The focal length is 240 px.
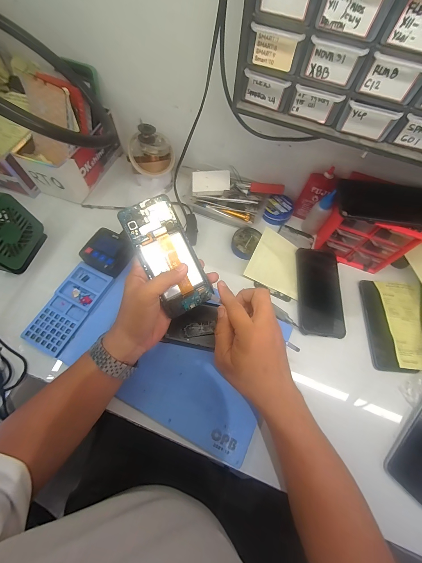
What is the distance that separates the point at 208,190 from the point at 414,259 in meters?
0.406

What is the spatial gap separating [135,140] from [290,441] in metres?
0.529

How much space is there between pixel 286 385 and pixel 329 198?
0.318 metres

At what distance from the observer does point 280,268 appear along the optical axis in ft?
1.480

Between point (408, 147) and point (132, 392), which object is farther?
point (132, 392)

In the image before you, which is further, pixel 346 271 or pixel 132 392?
pixel 346 271

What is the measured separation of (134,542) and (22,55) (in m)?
0.769

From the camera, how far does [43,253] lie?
457 mm

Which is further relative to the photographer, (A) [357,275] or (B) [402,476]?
(A) [357,275]

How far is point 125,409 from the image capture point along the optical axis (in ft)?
1.145

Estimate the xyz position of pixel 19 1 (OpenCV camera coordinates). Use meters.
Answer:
(-0.301, -0.439, 0.380)

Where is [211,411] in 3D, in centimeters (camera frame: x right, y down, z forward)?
(0.0, 18.9, 35.4)

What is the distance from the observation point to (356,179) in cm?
41.9

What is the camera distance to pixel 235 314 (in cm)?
29.4

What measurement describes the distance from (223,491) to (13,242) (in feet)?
1.927

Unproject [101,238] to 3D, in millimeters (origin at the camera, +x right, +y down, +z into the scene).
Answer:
(-195, -76, 431)

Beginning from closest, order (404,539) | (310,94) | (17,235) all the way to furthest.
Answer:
(310,94) → (404,539) → (17,235)

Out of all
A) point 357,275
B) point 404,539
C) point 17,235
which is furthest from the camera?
point 357,275

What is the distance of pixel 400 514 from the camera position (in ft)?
1.047

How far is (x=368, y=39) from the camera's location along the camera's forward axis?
7.95 inches

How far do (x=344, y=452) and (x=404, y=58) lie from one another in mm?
486

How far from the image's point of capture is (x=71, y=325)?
39.0 cm

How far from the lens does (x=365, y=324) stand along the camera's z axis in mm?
420
